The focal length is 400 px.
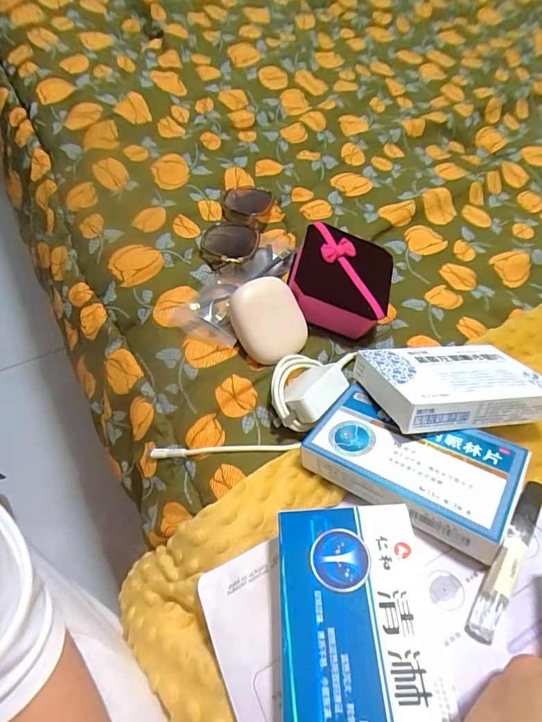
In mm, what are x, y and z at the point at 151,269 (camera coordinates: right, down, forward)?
(-123, -94, 410)

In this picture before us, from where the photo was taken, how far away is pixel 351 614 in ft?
0.70

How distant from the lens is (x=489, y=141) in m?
0.62

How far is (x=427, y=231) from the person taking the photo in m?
0.48

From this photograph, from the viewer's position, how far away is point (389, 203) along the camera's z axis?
497mm

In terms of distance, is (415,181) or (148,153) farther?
(415,181)

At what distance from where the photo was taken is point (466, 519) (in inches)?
9.35

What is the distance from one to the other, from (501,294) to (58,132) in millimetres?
557

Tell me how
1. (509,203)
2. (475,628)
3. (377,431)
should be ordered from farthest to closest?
1. (509,203)
2. (377,431)
3. (475,628)

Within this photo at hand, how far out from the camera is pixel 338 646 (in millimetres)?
205

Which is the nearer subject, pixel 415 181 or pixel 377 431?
pixel 377 431

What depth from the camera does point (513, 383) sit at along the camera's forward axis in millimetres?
308

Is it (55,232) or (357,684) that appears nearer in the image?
(357,684)

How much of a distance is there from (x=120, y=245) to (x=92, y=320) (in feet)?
0.28

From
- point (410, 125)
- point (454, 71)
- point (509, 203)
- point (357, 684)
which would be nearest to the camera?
point (357, 684)

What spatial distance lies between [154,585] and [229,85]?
65.7cm

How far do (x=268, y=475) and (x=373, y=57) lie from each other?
29.15 inches

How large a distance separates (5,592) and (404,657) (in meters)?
0.19

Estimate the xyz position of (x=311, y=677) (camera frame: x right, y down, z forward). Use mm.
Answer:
(20, 158, 199)

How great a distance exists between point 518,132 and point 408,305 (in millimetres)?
457

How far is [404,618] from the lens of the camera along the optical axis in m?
0.21

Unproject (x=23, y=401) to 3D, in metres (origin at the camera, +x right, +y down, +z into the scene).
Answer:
(-0.511, 0.084, 0.825)

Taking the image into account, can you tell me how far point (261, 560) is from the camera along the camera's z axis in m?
0.27
